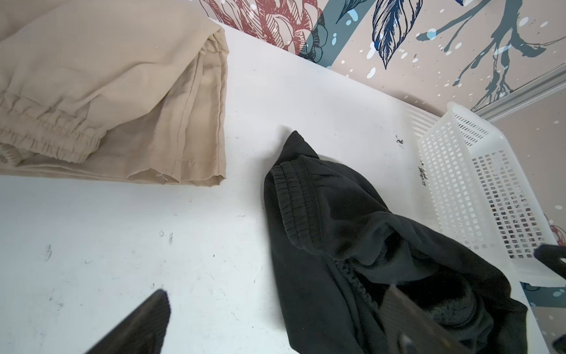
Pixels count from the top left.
**Question:** Does pixel x=170, y=86 appear deeper in the image than pixel x=260, y=182? Return a boolean.
**Answer:** false

**Question:** Which sits further from the lens, pixel x=441, y=338 or pixel x=439, y=319?
**Answer:** pixel x=439, y=319

**Question:** Give me the depth of pixel x=502, y=110.
**Answer:** 0.694 metres

